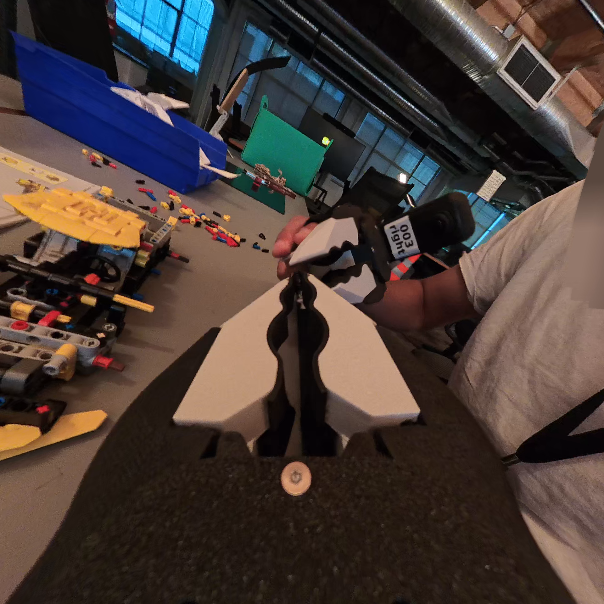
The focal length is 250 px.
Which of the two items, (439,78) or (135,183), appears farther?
(439,78)

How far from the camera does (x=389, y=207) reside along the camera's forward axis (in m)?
1.194

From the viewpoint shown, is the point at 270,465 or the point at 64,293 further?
the point at 64,293

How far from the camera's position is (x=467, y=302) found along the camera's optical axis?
403 millimetres

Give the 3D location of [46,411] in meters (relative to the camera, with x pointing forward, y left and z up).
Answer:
(0.114, 0.115, -0.049)

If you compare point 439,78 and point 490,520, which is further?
point 439,78

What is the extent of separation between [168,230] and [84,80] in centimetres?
35.4

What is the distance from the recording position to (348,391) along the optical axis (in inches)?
2.80

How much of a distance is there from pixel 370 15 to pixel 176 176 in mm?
5672

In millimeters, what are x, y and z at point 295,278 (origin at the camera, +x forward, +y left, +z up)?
(136, 3, 13)

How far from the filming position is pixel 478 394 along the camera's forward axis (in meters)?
0.326

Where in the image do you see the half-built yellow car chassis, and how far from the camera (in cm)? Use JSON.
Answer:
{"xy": [65, 287], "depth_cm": 15.3}

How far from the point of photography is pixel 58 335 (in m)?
0.143

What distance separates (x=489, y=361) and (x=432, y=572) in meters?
0.365

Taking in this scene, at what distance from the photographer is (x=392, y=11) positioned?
375.3 cm

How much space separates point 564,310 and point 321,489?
345 mm

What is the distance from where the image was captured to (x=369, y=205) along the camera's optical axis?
51.53 inches

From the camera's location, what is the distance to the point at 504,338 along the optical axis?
0.316m
